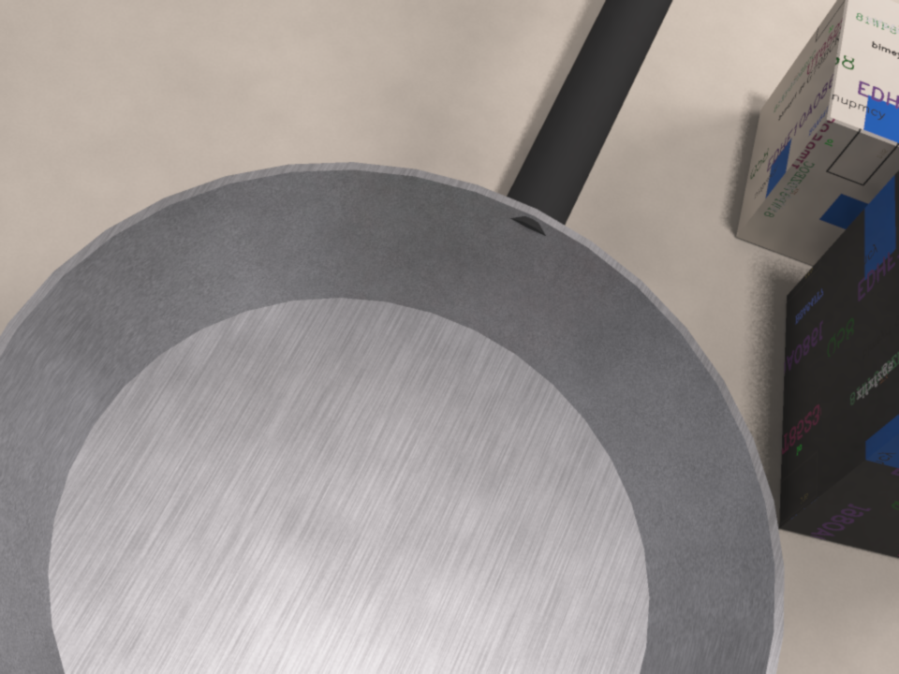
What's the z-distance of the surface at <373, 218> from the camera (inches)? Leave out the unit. 17.4
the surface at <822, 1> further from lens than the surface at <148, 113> yes
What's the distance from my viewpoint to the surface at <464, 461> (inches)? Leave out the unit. 17.2
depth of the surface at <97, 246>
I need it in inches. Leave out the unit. 15.6
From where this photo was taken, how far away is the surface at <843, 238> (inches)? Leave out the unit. 18.3
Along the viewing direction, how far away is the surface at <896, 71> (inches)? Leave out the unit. 18.4
